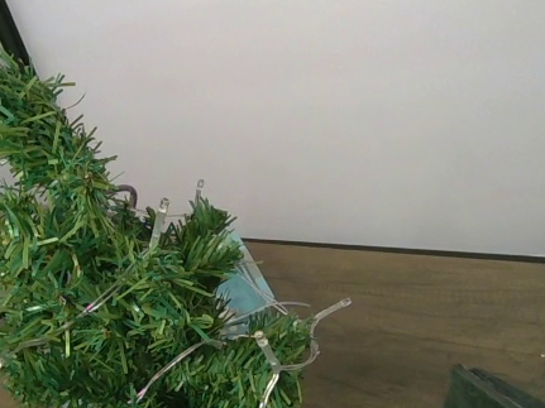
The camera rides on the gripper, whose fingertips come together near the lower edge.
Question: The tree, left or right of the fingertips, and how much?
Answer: Around 4.5 cm left.

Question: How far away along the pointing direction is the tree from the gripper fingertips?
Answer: 11.6 cm or so.

